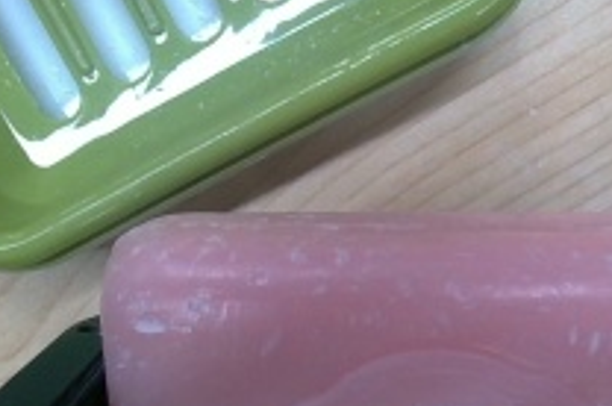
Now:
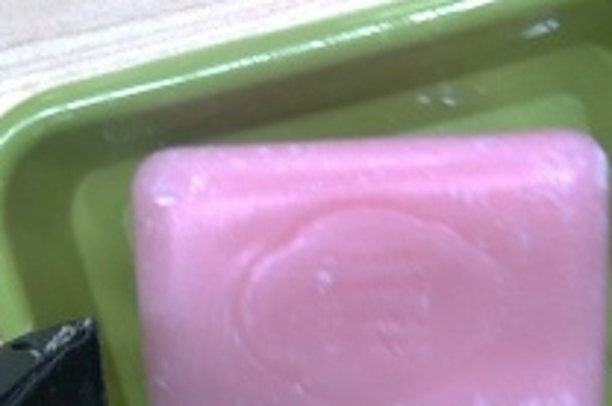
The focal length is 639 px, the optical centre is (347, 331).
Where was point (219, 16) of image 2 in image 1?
out of view
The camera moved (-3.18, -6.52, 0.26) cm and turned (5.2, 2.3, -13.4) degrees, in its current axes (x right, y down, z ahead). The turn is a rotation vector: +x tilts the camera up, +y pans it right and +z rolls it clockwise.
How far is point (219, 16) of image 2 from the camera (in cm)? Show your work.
Same point in image 1: out of view, so can't triangulate
Depth: about 13.1 cm
